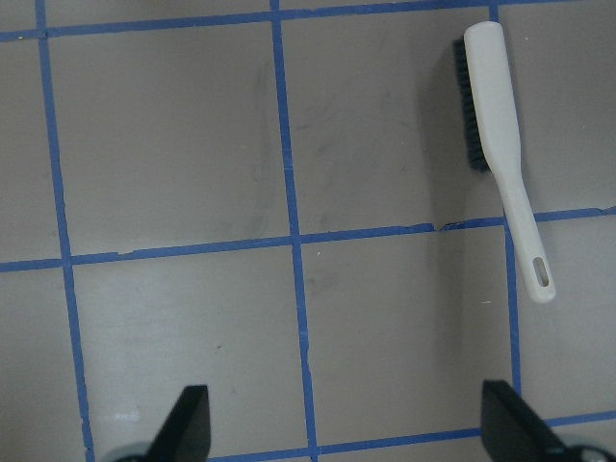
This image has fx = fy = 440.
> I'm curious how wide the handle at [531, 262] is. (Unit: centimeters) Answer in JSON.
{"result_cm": 2.4}
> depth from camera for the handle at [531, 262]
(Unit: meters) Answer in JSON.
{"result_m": 0.418}
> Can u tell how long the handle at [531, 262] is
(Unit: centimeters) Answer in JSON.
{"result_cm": 12.4}
